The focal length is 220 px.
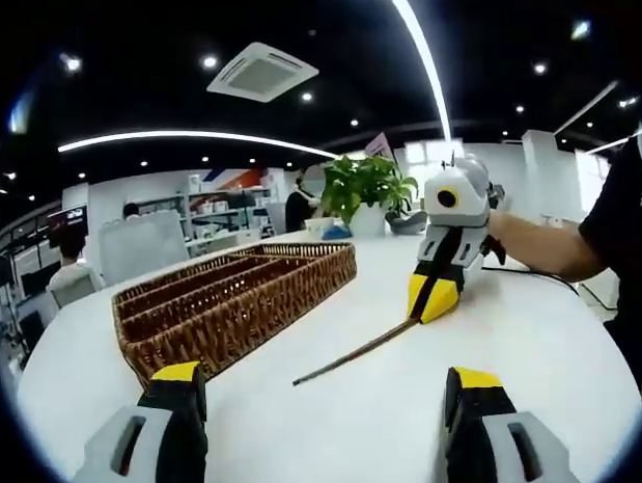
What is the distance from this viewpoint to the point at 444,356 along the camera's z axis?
12.5cm

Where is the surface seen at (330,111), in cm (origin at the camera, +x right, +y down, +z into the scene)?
(13.4, -211.9, 312.1)

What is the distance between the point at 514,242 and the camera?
20.1cm

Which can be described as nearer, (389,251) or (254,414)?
(254,414)

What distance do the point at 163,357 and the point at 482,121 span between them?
450.8 centimetres

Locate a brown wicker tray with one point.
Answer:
(233, 294)

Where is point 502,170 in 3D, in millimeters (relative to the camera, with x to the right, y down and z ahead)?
(3504, -1489, 3025)

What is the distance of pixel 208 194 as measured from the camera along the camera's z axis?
3.553 metres

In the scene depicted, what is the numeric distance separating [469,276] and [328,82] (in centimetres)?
298.3

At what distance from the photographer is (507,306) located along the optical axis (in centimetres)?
16.3

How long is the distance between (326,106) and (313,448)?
362.6 cm

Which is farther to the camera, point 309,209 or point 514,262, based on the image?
point 309,209

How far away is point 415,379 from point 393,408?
0.095ft

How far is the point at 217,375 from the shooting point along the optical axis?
136 millimetres

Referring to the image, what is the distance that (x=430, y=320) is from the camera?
0.586ft

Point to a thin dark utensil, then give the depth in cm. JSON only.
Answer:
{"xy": [353, 356], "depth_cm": 14.8}

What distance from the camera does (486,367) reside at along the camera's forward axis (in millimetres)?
99

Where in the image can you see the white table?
(565, 356)

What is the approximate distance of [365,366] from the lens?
0.441ft

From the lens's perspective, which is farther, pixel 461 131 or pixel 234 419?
pixel 461 131

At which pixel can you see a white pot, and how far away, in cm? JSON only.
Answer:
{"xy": [368, 222], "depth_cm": 76.6}
